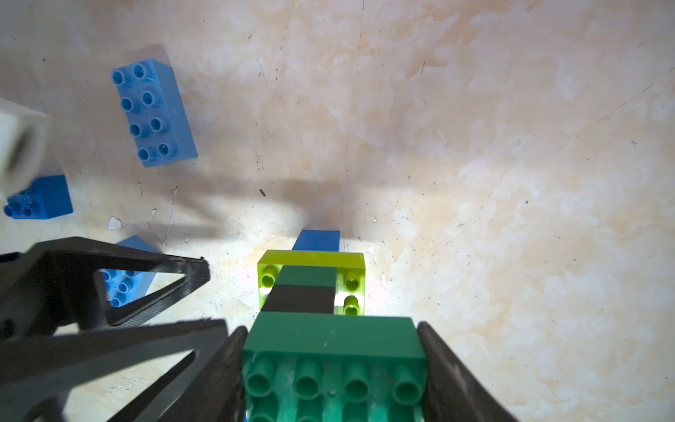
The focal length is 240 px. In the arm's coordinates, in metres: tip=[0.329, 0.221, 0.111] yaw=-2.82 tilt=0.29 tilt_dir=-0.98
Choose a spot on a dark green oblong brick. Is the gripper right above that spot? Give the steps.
Dark green oblong brick: at (332, 339)
Where the gripper would land: (331, 338)
Error right in the picture: about 0.001 m
Error up in the picture: about 0.007 m
Picture right, in the arm's axes = (cos(yaw), sin(yaw)) = (cos(-2.82), sin(-2.82)) = (-0.949, -0.316)
Picture up, in the arm's axes = (-sin(yaw), cos(yaw)) = (0.316, -0.949)
Move = error right * picture right + error up * picture up = 0.001 * (-0.949, -0.316) + 0.007 * (0.316, -0.949) = (0.001, -0.007) m
Target = tip + move = (0.329, 0.221) + (0.001, -0.007) = (0.330, 0.214) m
Length of the move = sqrt(0.001^2 + (-0.007)^2) = 0.007 m
Lined up (within 0.02 m)? 0.007 < 0.02, so yes
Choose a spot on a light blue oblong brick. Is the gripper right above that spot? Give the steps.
Light blue oblong brick: at (153, 113)
Where the gripper would land: (331, 338)
Error right in the picture: about -0.131 m
Error up in the picture: about 0.094 m
Picture right, in the arm's axes = (cos(yaw), sin(yaw)) = (cos(-2.82), sin(-2.82)) = (-0.949, -0.316)
Picture up, in the arm's axes = (-sin(yaw), cos(yaw)) = (0.316, -0.949)
Move = error right * picture right + error up * picture up = -0.131 * (-0.949, -0.316) + 0.094 * (0.316, -0.949) = (0.154, -0.048) m
Target = tip + move = (0.329, 0.221) + (0.154, -0.048) = (0.483, 0.173) m
Length of the move = sqrt(0.154^2 + (-0.048)^2) = 0.161 m
Lined up (within 0.02 m)? 0.161 >= 0.02, so no
